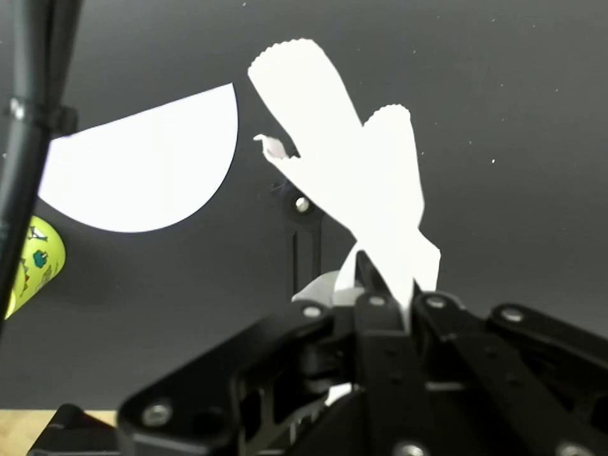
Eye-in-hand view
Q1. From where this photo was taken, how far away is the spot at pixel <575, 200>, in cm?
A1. 47.4 centimeters

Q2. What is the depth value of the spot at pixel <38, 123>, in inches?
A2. 4.0 inches

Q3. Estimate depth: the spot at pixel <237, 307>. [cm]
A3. 54.9 centimeters

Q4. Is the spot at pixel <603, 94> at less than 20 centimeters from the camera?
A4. no

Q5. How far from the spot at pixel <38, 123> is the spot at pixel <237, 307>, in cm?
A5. 46.4 centimeters

